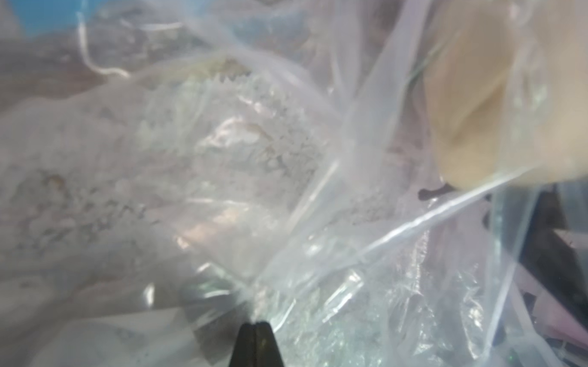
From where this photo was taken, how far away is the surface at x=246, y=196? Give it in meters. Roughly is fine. I'd estimate 0.08 meters.
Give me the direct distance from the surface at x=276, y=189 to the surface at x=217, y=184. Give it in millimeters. Somewhere around 21 millimeters.
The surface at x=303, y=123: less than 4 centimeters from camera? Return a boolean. False
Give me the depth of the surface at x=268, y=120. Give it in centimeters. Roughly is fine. I'd say 8 centimeters.
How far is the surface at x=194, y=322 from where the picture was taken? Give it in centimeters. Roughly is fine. I'd say 8 centimeters.
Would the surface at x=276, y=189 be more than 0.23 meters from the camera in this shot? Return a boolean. False
